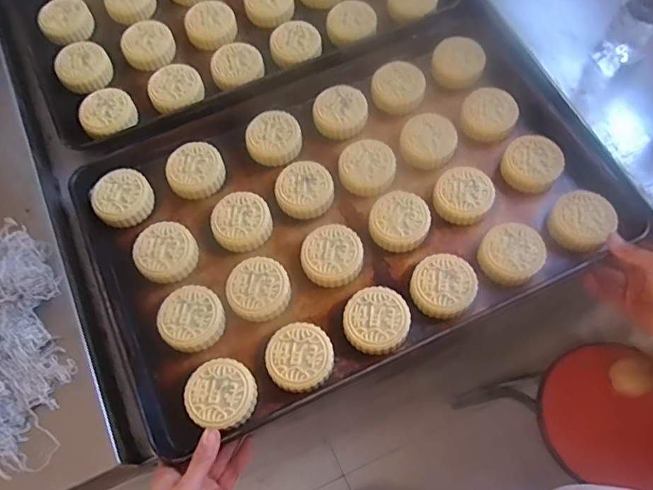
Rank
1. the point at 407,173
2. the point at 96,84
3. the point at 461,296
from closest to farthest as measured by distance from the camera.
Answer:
the point at 461,296 → the point at 407,173 → the point at 96,84

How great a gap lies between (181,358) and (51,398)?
0.432ft

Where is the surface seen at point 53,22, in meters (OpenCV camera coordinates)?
(-0.389, -0.313, 0.749)

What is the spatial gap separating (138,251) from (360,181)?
10.93 inches

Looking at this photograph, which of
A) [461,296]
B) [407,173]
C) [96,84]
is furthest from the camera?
[96,84]

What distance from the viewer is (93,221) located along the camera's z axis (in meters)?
0.601

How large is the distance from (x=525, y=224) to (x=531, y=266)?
2.39 inches

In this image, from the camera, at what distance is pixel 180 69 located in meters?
0.697

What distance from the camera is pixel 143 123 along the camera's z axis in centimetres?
68.8

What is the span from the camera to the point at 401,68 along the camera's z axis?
69.0 cm

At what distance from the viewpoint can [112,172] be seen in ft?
2.116

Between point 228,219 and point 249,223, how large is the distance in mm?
25

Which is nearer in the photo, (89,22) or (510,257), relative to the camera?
(510,257)

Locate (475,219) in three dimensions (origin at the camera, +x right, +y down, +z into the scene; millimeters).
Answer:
(178, -29, 587)

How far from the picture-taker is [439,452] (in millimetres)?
1384

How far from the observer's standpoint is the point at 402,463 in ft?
4.407

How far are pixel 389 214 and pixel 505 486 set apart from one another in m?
1.155

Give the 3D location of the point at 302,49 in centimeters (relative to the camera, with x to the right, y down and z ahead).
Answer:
(-3.3, -27.0, 72.2)

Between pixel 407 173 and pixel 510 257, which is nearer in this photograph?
pixel 510 257

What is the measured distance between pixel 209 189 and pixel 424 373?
1.037m

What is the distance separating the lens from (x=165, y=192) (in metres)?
0.649

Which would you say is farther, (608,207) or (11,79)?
(11,79)

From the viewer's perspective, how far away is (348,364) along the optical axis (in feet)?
1.720
